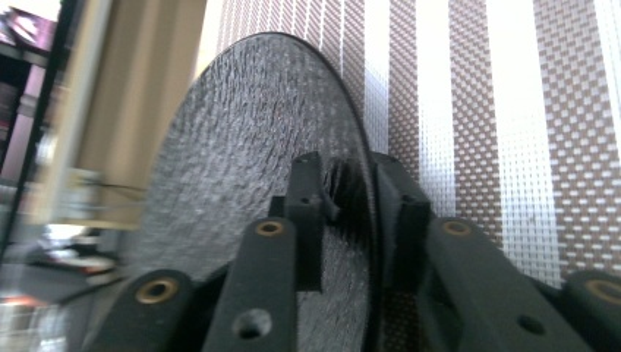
Between point x=605, y=84 and point x=32, y=47, the greater distance from the camera belongs to point x=32, y=47.
Relative to the camera, point x=136, y=38 sits at a depth of 125.9 cm.
The straight-line distance between point x=573, y=129 and point x=605, y=84 is 1.1 cm.
